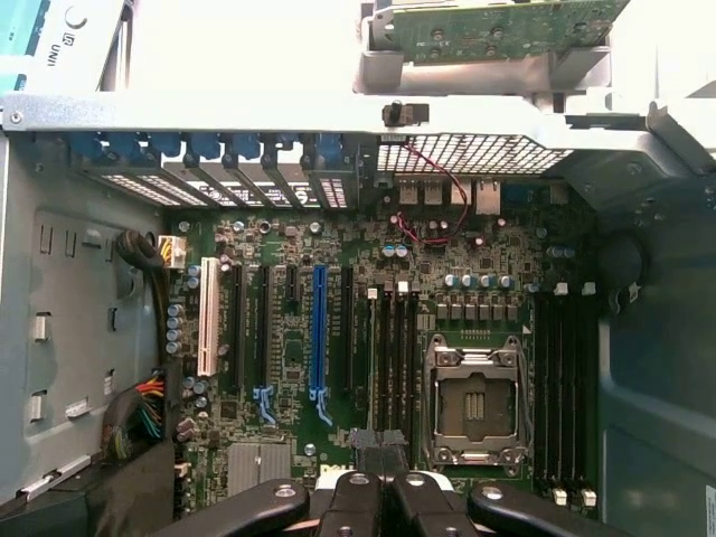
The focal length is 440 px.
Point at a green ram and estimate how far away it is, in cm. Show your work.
Location: (493, 29)
Edge pixels: (375, 39), (612, 24)
Size in the image = √((612 − 375)² + (39 − 24)²) = 237 px
True size ≈ 16.1 cm
Depth = focal length × true size ÷ size in the image = 440 × 16.1 ÷ 237 = 29.9 cm
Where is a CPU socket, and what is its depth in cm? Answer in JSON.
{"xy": [477, 403], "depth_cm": 32.6}
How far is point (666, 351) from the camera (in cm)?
26.0
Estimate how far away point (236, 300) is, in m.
0.326
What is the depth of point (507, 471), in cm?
32.2
